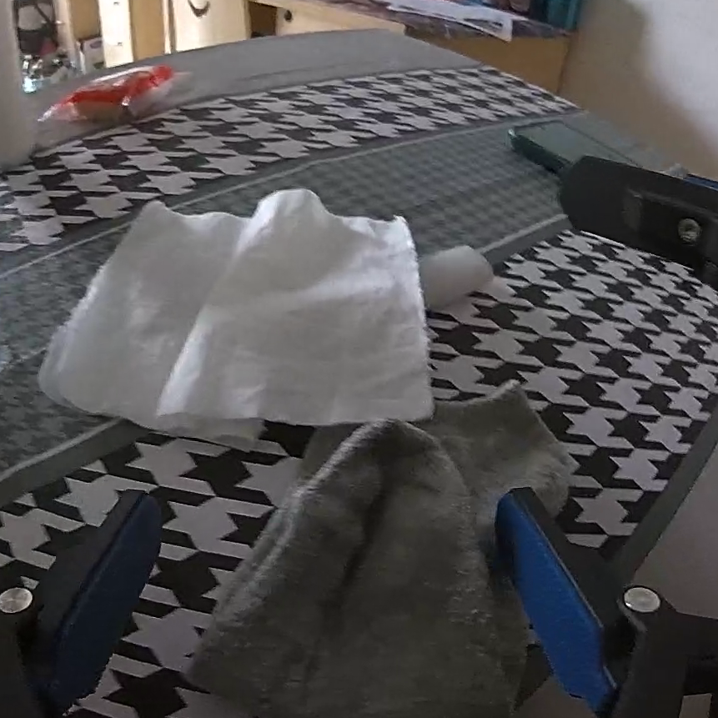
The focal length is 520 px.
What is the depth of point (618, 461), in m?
0.15
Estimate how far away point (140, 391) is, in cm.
15.5
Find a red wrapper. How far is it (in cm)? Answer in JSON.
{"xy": [110, 97], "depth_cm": 29.4}
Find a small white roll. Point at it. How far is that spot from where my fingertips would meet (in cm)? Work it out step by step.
Where the fingertips would meet: at (325, 490), depth ≈ 13.1 cm
Small white roll: at (455, 273), depth ≈ 19.5 cm
Forward = object depth − fingertip depth = 19.5 − 13.1 = 6.4 cm
Right of the fingertips ≈ 5.1 cm
Down from the fingertips ≈ -6.7 cm
Total distance = √(forward² + right² + down²) = √(6.4² + 5.1² + (-6.7)²) = 10.6 cm
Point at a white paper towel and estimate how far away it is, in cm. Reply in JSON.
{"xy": [257, 318], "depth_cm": 16.4}
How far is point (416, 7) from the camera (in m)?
0.71
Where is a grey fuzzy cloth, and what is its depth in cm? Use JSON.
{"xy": [390, 576], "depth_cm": 10.7}
